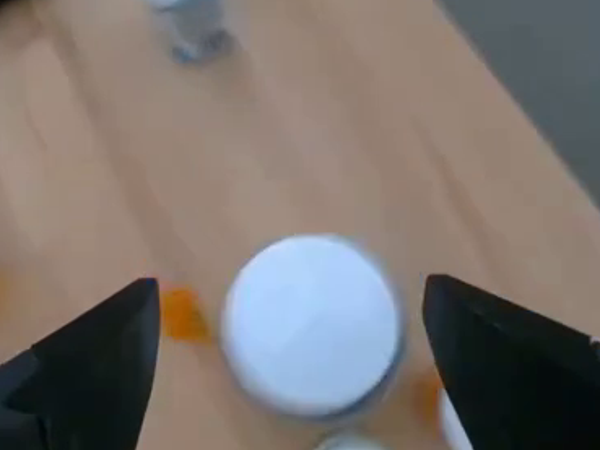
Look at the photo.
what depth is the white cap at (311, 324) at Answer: roughly 7.4 inches
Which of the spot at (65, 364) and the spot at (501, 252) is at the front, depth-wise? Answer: the spot at (65, 364)
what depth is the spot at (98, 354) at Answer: roughly 2.7 inches
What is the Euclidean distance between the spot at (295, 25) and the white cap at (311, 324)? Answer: roughly 7.4 inches
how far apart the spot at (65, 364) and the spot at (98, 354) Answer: roughly 0.2 inches
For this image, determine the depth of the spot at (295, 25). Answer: roughly 11.9 inches
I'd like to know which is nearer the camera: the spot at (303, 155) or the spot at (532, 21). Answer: the spot at (303, 155)
